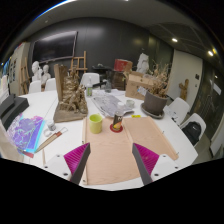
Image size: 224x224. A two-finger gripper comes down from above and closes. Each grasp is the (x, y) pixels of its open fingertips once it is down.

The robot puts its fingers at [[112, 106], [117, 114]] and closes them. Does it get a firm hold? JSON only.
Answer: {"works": false, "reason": "misses"}

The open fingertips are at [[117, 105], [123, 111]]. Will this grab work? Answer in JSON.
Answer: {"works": true}

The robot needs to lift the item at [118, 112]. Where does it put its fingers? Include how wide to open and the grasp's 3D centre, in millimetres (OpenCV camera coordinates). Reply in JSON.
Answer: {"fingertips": [[115, 107], [124, 109]], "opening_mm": 52, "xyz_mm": [43, -16, 485]}

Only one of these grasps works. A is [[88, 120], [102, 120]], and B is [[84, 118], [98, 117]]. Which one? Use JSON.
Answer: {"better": "A", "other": "finger_hits_object"}

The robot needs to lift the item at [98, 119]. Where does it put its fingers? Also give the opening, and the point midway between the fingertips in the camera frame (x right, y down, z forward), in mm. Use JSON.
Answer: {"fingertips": [[88, 121], [103, 121]], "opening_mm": 90, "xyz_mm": [-101, 62, 512]}

